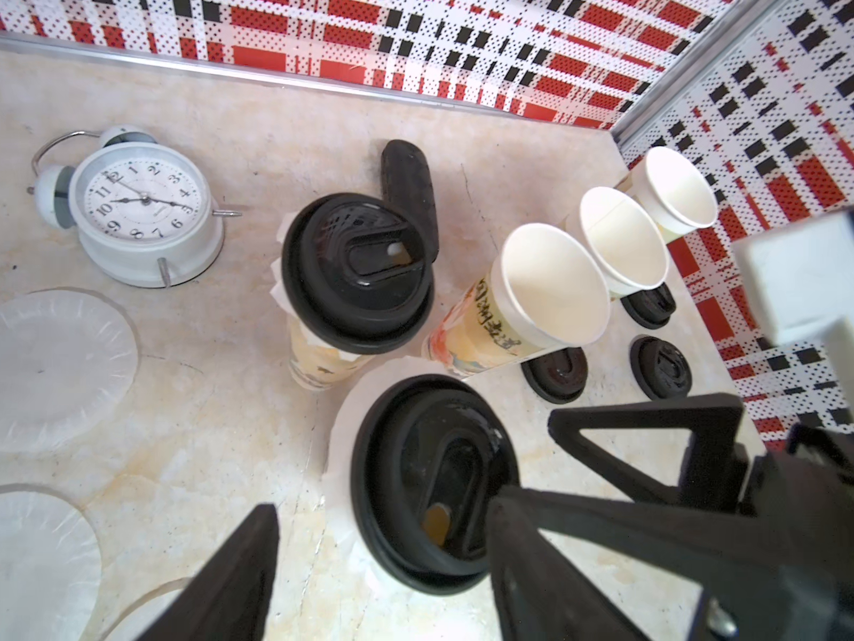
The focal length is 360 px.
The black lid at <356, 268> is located 119 mm from the end effector's fingertips.
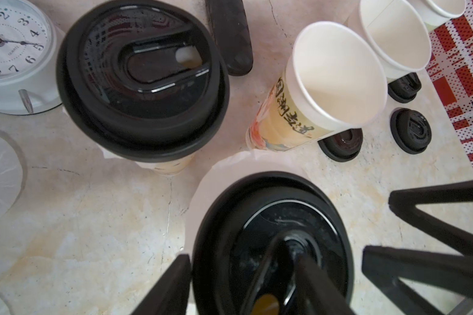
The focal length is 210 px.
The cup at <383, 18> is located 274 mm from the end effector's fingertips.
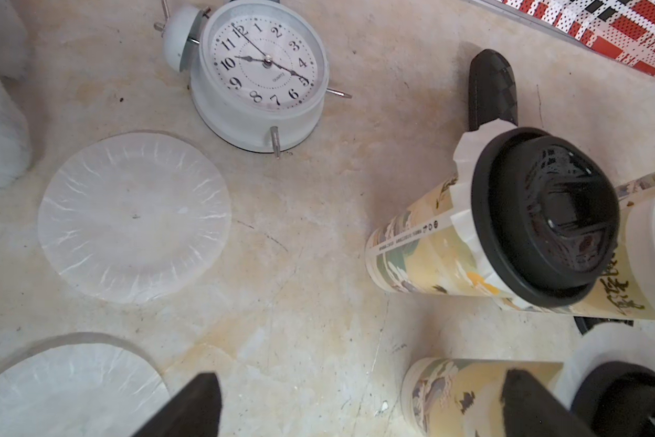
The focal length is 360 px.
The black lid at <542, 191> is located 128 mm from the end effector's fingertips.
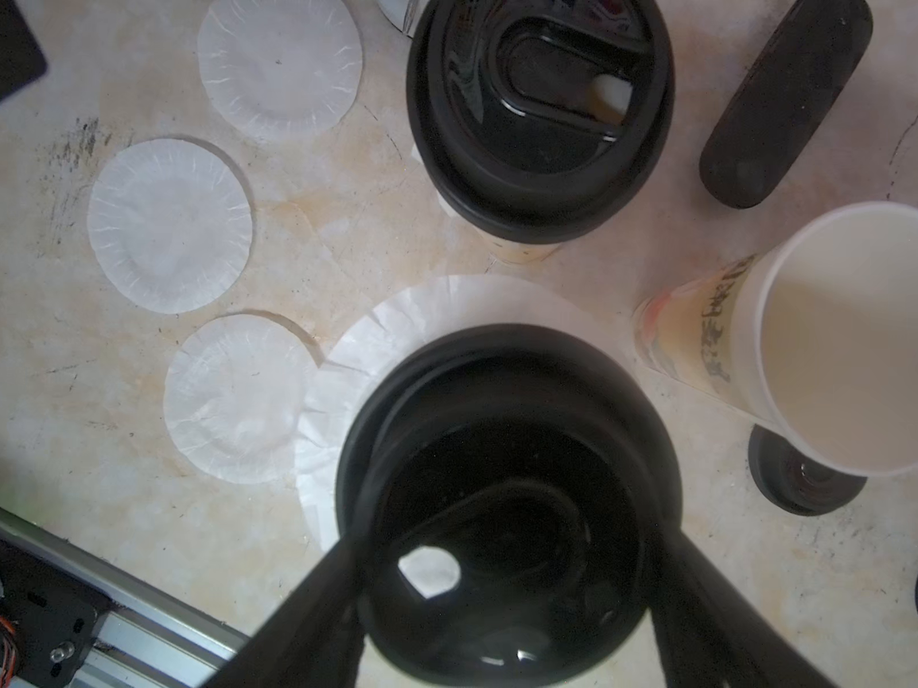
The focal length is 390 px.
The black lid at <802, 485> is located 300 mm from the end effector's fingertips.
